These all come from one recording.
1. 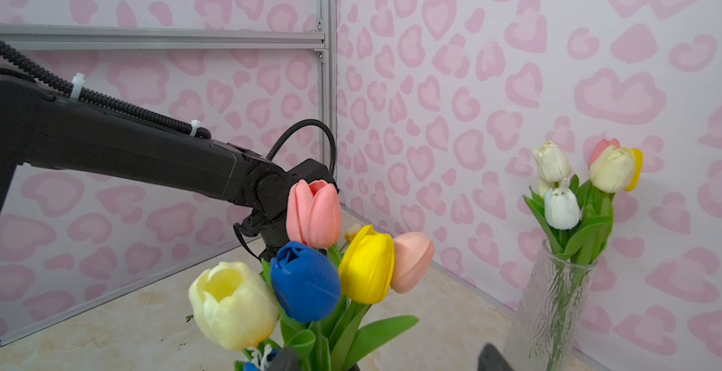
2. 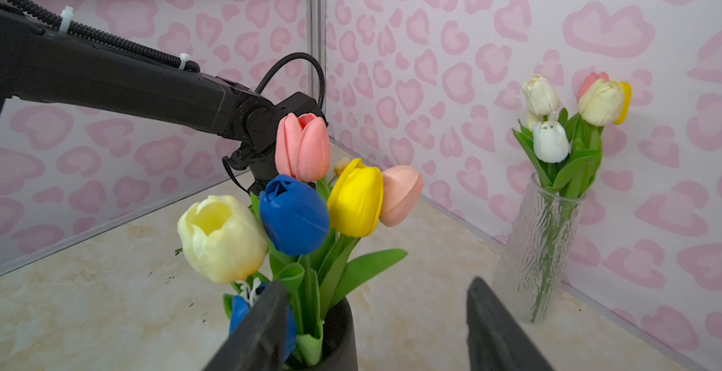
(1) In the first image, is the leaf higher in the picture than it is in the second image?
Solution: no
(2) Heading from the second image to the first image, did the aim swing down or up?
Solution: up
